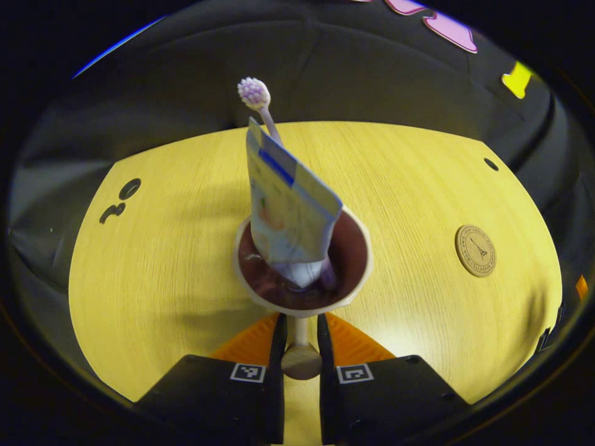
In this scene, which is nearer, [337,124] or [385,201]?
[385,201]

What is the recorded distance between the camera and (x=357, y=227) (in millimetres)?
110

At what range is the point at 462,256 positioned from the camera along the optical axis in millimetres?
195

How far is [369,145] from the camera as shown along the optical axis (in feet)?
1.01

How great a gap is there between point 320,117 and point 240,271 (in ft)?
1.16

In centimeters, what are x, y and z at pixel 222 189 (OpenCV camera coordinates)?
(-10.0, -5.0, 24.8)

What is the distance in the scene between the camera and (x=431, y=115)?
31.0cm

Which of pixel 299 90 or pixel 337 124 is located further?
pixel 337 124

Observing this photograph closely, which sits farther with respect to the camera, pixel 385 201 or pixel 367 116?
pixel 367 116

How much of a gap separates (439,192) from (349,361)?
30.4cm

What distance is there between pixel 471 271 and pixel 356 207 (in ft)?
0.64

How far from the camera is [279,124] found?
34.1 centimetres

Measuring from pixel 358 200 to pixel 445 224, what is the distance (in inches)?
5.43

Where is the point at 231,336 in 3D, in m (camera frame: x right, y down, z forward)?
(-0.065, 0.124, 0.155)

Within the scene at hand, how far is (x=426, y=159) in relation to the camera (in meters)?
0.30

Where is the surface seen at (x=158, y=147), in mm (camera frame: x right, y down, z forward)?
(-290, -180, 310)

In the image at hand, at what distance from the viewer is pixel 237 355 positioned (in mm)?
76

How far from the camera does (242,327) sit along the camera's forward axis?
0.528 ft

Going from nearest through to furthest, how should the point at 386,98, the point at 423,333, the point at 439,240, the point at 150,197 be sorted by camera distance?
the point at 423,333 → the point at 439,240 → the point at 150,197 → the point at 386,98

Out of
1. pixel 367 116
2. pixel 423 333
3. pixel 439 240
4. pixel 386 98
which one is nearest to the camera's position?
pixel 423 333

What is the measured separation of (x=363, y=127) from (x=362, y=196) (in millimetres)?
207

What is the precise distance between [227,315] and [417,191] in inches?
12.06

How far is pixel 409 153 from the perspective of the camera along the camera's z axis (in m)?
0.30
